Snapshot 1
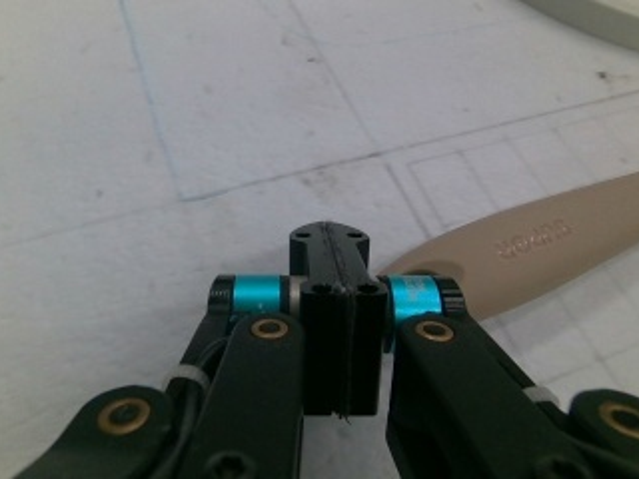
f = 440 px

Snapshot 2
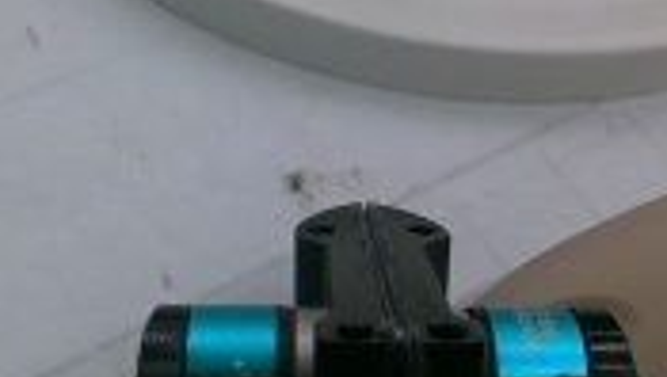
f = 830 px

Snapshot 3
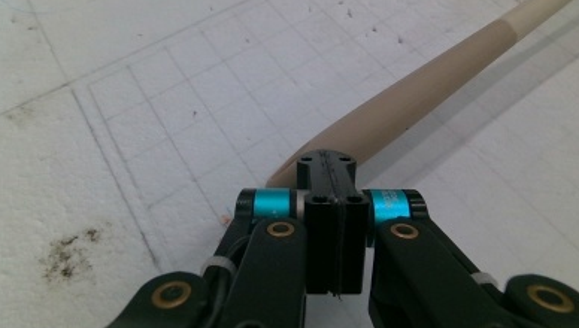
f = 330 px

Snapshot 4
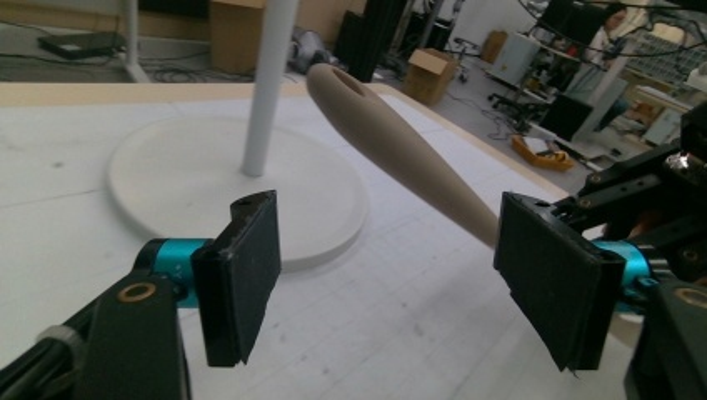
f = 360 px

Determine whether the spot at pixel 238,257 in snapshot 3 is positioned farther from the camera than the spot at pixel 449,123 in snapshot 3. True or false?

False.

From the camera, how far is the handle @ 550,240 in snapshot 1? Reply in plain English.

The depth of the handle @ 550,240 in snapshot 1 is 10.5 centimeters.

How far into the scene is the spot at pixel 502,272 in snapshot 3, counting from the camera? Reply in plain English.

The z-distance from the camera to the spot at pixel 502,272 in snapshot 3 is 11.0 centimeters.

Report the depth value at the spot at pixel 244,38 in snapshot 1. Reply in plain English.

Looking through the camera, the spot at pixel 244,38 in snapshot 1 is about 16.0 centimeters away.

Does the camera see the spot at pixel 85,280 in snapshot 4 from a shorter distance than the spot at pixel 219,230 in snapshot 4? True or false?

True.

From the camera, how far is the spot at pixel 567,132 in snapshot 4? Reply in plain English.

The spot at pixel 567,132 in snapshot 4 has a depth from the camera of 320.8 centimeters.

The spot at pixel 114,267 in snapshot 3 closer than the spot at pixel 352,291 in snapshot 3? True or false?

False.

